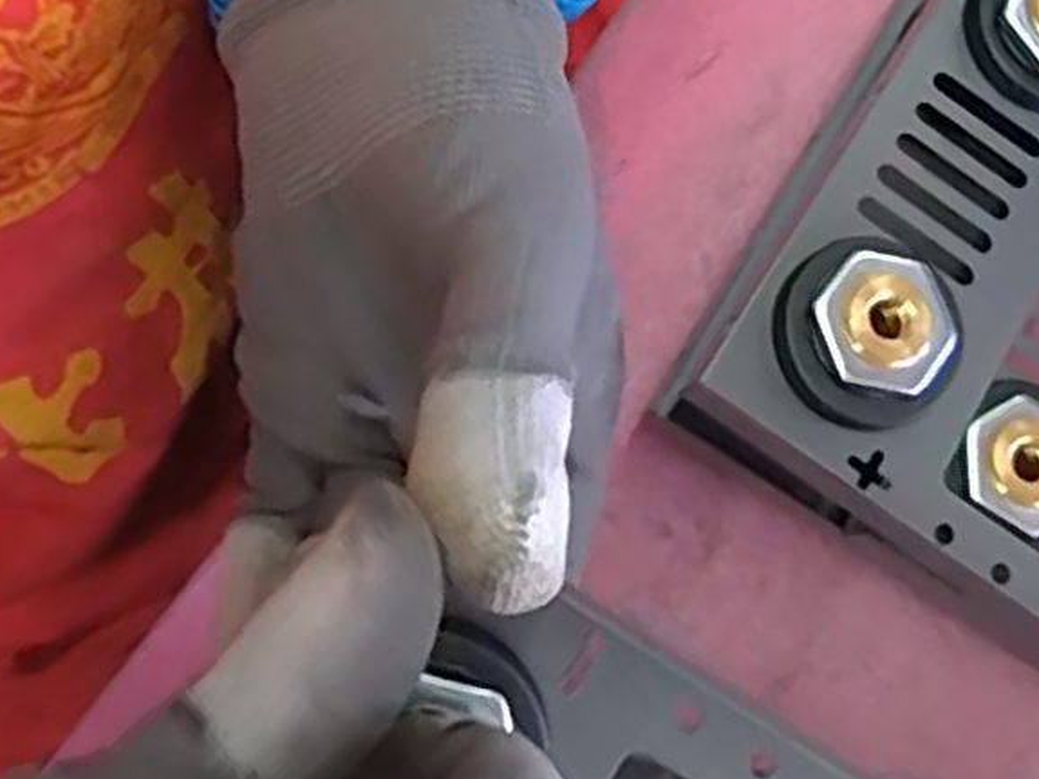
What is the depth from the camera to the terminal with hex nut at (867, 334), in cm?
24.6
